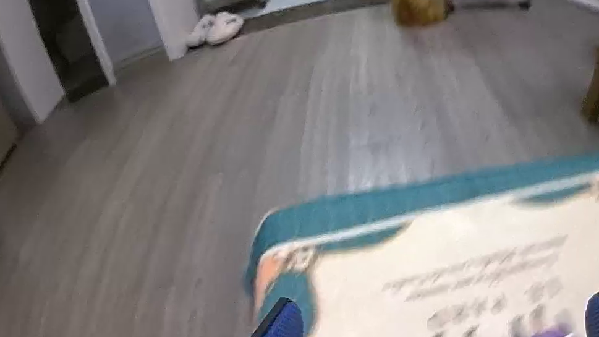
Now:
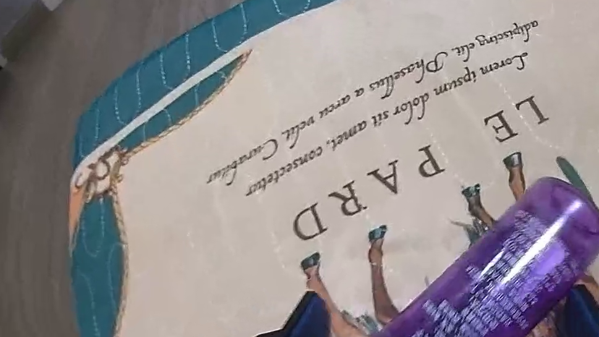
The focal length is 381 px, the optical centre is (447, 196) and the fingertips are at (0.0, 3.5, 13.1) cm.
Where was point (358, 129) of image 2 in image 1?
[467, 282]
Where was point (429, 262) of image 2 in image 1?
out of view
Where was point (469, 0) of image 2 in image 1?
[532, 220]
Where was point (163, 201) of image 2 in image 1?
[349, 289]
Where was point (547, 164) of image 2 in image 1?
[557, 312]
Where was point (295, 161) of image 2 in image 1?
[433, 291]
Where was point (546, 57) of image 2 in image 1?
[568, 257]
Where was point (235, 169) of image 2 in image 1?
[399, 288]
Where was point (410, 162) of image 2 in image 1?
[490, 302]
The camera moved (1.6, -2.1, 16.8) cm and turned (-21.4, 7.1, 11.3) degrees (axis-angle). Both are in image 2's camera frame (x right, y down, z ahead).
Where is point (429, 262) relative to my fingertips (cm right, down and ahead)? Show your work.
In image 1: out of view, so can't triangulate
Depth ~ 13.2 cm
Right of the camera = (x - centre x) * depth / focal length = (429 - 447) * 13.2 / 381 = -0.6 cm
Down from the camera = (y - centre y) * depth / focal length = (262 - 196) * 13.2 / 381 = 2.3 cm
Offset = (right, down, depth) - fingertips = (-0.6, 2.3, 13.2) - (0.0, 3.5, 13.1) = (-0.6, -1.2, 0.1) cm
Would closing now pinch that exact spot? maybe
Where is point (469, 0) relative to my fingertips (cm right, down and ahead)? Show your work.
In image 1: (532, 220)
Lens distortion: too large to triangulate
Depth ~ 17.6 cm
Right of the camera ~ 1.1 cm
Down from the camera ~ -10.0 cm
Offset = (right, down, depth) - fingertips = (1.1, -10.0, 17.6) - (0.0, 3.5, 13.1) = (1.1, -13.5, 4.5) cm
Would closing now pinch that exact spot? no
